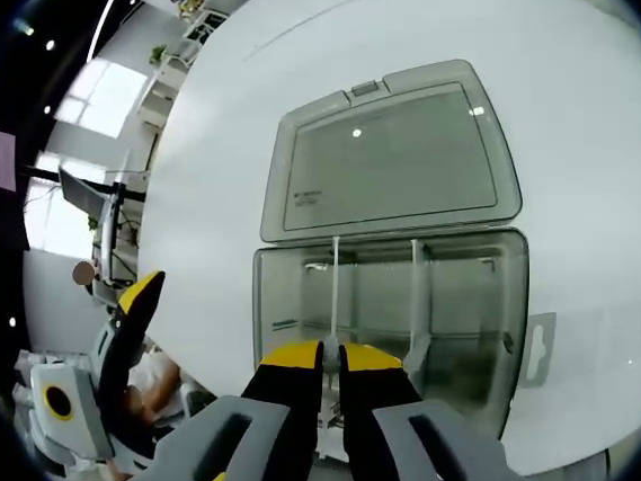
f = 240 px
the depth at the lid at (388, 153)?
[a] 4.6 cm
[b] 13.8 cm
[c] 23.9 cm
[d] 7.9 cm
=> [b]
Along the viewing direction, how far away is the white table at (217, 163)?
[a] 21.4 cm
[b] 44.6 cm
[c] 64.6 cm
[d] 30.9 cm
=> [d]
closer to camera: the spot at (239, 128) or the spot at (446, 286)?
[a] the spot at (446, 286)
[b] the spot at (239, 128)
=> [a]
Compare the depth of the open plastic box at (502, 299) and the spot at (350, 277). Which is farther?
[a] the spot at (350, 277)
[b] the open plastic box at (502, 299)
=> [a]
Roughly how far is the open plastic box at (502, 299) from the white table at (217, 163) in the actual scene?
[a] 21.8 cm
[b] 35.6 cm
[c] 58.4 cm
[d] 13.3 cm
=> [b]
Please compute the straight-line distance between the lid at (388, 153) and the spot at (350, 277).
[a] 5.0 cm
[b] 8.9 cm
=> [b]
From the camera's point of view, which is nearer: the spot at (420, 163) or the spot at (245, 330)?
[a] the spot at (245, 330)
[b] the spot at (420, 163)
=> [b]
What's the distance to the spot at (428, 170) from the camera position?
[a] 6.7 cm
[b] 12.1 cm
=> [b]
